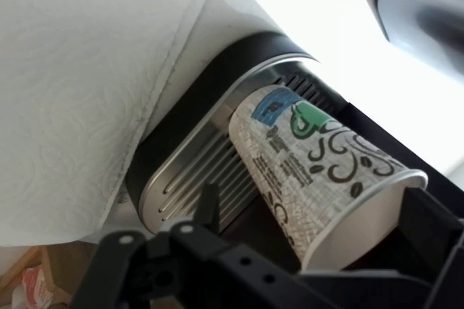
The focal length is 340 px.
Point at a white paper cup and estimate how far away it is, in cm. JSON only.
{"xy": [331, 182], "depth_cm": 17.4}
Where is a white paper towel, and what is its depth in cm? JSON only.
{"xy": [62, 60], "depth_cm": 19.2}
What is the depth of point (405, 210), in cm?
15.5
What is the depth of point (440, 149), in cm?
62.1
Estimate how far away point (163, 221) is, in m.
0.279
